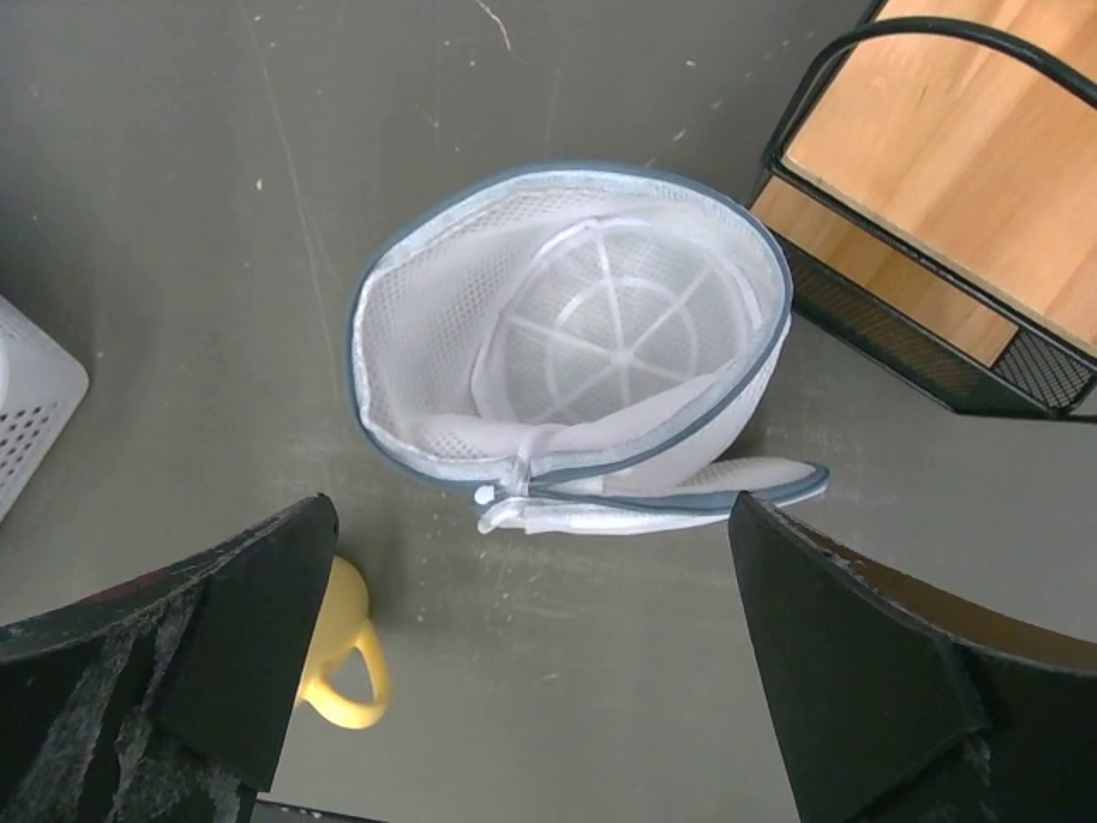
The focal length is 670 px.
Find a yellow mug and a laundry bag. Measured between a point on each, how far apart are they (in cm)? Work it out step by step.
Yellow mug: pixel (345, 630), depth ≈ 37.4 cm
Laundry bag: pixel (566, 342), depth ≈ 40.3 cm
Offset in the image plane ≈ 20.6 cm
Depth offset = 40.3 − 37.4 = 2.9 cm
Total distance = √(offset in the image plane² + depth offset²) = √(20.6² + 2.9²) = 20.8 cm
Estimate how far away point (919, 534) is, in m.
0.38
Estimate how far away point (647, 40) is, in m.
0.39
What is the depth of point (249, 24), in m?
0.43
